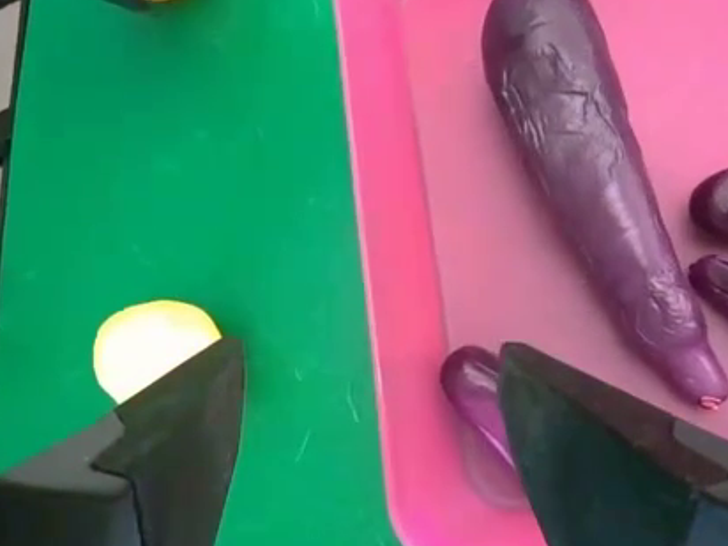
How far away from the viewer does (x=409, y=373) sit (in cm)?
18.9

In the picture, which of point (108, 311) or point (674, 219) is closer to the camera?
point (674, 219)

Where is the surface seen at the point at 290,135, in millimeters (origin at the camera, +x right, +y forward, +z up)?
(-37, 283, 69)

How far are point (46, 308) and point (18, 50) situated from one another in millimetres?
204

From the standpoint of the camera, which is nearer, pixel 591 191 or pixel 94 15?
pixel 591 191

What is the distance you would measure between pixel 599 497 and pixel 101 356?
0.696 feet

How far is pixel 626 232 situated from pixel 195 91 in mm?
236

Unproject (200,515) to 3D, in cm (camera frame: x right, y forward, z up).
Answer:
(-2.3, 7.9, -3.4)

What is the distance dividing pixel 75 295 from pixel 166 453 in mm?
283

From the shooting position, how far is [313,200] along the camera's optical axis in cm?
26.9

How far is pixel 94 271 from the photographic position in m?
0.309

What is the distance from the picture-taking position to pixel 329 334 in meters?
0.250

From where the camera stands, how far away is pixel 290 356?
10.02 inches

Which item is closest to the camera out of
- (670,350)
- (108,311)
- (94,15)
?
(670,350)

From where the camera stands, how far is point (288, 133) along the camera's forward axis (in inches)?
11.16

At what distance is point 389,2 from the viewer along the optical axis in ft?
0.873

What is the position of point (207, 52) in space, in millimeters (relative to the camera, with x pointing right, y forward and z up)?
(-90, 318, 126)

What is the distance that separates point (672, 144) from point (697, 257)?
4.5 centimetres

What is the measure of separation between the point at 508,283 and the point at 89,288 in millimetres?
223

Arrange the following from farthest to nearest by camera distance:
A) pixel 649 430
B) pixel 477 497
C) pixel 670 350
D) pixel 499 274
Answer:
pixel 499 274, pixel 477 497, pixel 670 350, pixel 649 430

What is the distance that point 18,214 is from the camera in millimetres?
343

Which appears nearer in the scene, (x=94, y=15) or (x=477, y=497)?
(x=477, y=497)

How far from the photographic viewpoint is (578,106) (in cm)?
19.7
